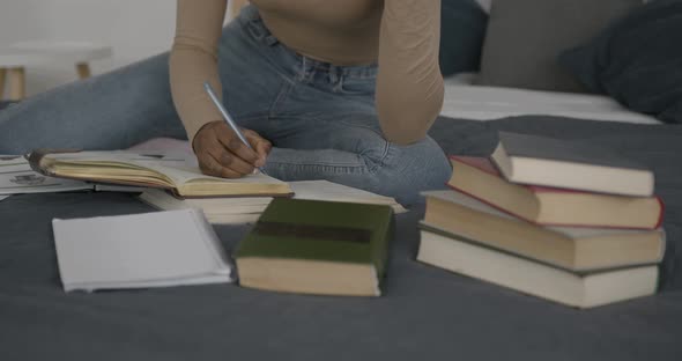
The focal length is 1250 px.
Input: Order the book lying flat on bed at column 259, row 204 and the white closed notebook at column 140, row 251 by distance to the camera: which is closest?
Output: the white closed notebook
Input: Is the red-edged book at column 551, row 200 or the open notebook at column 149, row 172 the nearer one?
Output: the red-edged book
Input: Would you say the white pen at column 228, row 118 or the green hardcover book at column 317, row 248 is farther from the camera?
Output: the white pen
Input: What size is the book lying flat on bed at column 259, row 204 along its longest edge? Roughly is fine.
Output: ~27 cm
